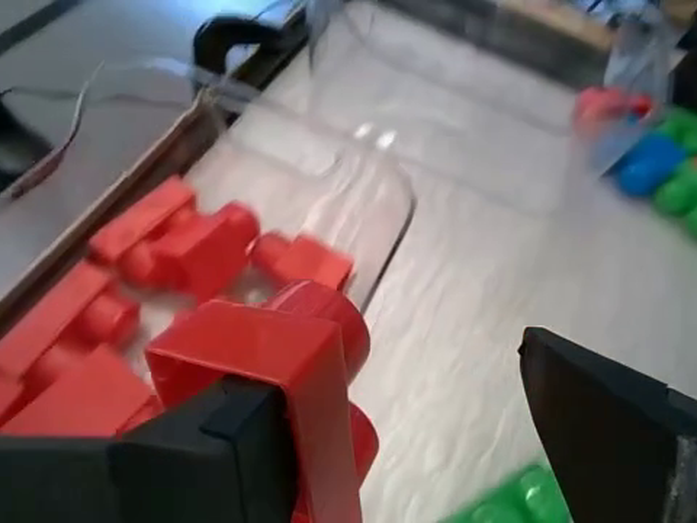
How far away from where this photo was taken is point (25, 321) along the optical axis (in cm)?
23.1

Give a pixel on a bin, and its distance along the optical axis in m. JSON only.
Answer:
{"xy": [375, 218], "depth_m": 0.345}

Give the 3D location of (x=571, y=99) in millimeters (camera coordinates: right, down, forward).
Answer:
(225, -164, 467)

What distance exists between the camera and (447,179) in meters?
0.379

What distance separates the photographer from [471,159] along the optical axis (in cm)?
39.6

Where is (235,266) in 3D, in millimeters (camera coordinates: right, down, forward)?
(-64, 3, 270)

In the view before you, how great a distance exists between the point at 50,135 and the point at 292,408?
5.031 feet

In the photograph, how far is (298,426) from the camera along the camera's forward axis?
0.080 metres

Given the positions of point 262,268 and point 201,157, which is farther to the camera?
point 201,157

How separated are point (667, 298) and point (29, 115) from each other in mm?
1577

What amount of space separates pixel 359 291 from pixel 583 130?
29.5 cm

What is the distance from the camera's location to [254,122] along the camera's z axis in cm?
37.4

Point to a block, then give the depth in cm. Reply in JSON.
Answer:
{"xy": [276, 365], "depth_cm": 8.0}

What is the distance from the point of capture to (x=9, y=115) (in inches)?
47.32

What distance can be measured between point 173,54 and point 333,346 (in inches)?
68.49

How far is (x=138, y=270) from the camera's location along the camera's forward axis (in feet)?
0.845

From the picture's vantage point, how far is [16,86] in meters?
1.391

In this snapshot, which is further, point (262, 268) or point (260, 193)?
point (260, 193)

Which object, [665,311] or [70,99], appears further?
[70,99]
